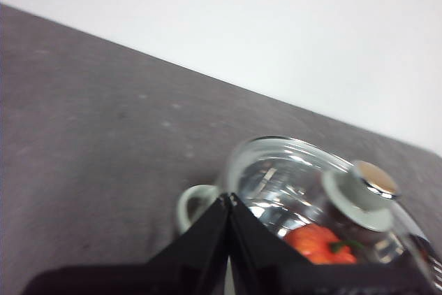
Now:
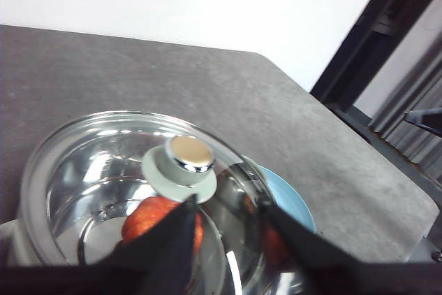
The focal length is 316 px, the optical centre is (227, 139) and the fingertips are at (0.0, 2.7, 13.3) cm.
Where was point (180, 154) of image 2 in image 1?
[368, 176]
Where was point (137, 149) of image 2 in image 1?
[305, 186]
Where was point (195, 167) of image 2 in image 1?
[379, 190]
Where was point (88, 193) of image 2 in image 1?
[260, 206]
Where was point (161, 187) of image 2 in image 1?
[338, 201]
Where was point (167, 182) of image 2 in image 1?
[344, 199]
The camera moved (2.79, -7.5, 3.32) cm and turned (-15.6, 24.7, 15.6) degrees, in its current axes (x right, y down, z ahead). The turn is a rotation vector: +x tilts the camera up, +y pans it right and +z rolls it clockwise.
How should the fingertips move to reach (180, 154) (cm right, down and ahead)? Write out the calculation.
Match in image 1: (368, 176)
Lens distortion: small
Without the rotation = (368, 176) rotated by (15.6, -24.7, -15.6) degrees = (218, 71)
Parallax in y = 71 − 154 = -83 px
Pixels from centre = 71 − 139 = -68 px
Depth = (focal length × move down − pixels from centre × move ahead) ÷ parallax = (316 × (-7.5) − (-68) × 3.32) ÷ (-83) = (-2370 − (-225.76)) ÷ (-83) = -2144.24 ÷ (-83) = 25.8 cm
Right of the camera = (x − centre x) × depth ÷ focal length = (180 − 227) × 25.8 ÷ 316 = -3.8 cm
Down from the camera = (y − centre y) × depth ÷ focal length = (154 − 139) × 25.8 ÷ 316 = 1.2 cm
Offset = (right, down, depth) − fingertips = (-3.8, 1.2, 25.8) − (0.0, 2.7, 13.3) = (-3.8, -1.5, 12.5) cm
Between the fingers? no
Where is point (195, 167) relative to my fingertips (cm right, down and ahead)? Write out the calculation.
Match in image 1: (379, 190)
Lens distortion: small
Without the rotation = (379, 190) rotated by (15.6, -24.7, -15.6) degrees = (230, 81)
Parallax in y = 81 − 167 = -86 px
Pixels from centre = 81 − 139 = -58 px
Depth = (focal length × move down − pixels from centre × move ahead) ÷ parallax = (316 × (-7.5) − (-58) × 3.32) ÷ (-86) = (-2370 − (-192.56)) ÷ (-86) = -2177.44 ÷ (-86) = 25.3 cm
Right of the camera = (x − centre x) × depth ÷ focal length = (195 − 227) × 25.3 ÷ 316 = -2.6 cm
Down from the camera = (y − centre y) × depth ÷ focal length = (167 − 139) × 25.3 ÷ 316 = 2.2 cm
Offset = (right, down, depth) − fingertips = (-2.6, 2.2, 25.3) − (0.0, 2.7, 13.3) = (-2.6, -0.5, 12.0) cm
Between the fingers? no
